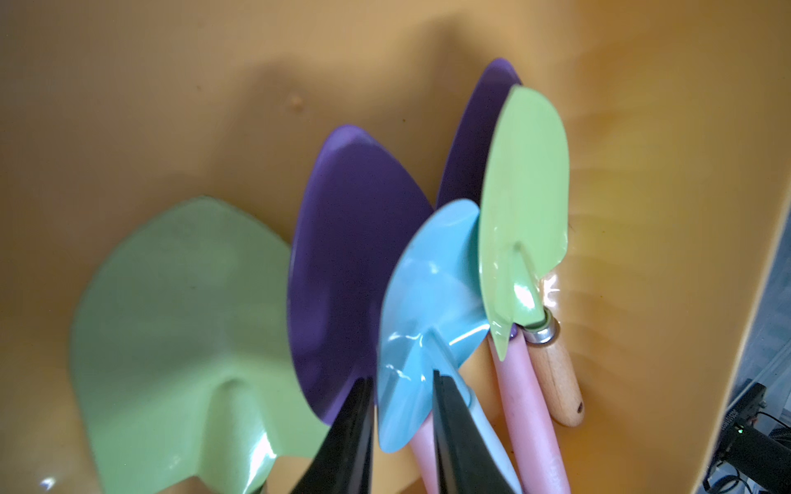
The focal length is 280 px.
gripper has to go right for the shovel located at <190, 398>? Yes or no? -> no
